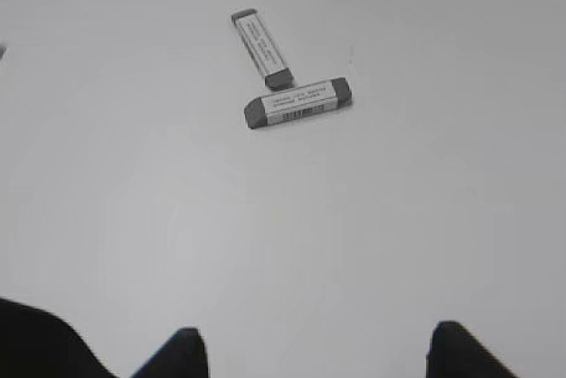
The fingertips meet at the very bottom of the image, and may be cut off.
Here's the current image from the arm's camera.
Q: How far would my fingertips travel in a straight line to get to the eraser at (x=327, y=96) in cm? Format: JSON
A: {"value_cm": 26.8}
